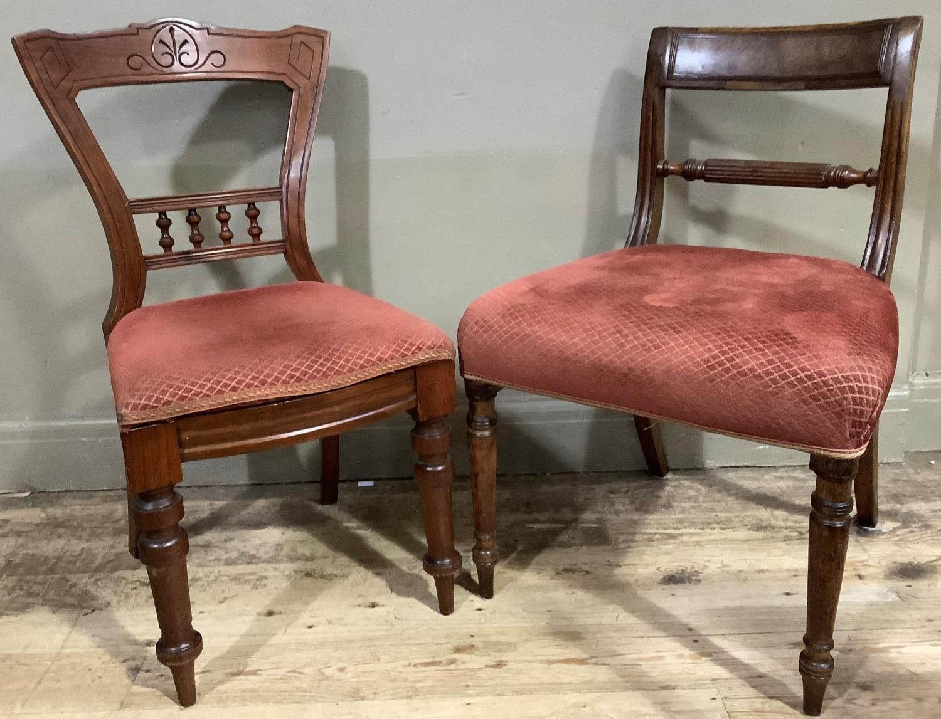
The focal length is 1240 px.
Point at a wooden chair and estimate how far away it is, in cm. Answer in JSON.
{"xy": [239, 334], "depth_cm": 145.7}
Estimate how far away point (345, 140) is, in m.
1.836
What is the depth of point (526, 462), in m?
2.010
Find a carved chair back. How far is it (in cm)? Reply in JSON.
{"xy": [180, 64], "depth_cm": 162.6}
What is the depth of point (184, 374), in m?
1.362
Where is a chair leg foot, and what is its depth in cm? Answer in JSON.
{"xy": [824, 573], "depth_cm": 135.3}
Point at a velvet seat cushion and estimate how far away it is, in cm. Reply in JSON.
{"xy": [698, 343], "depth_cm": 133.9}
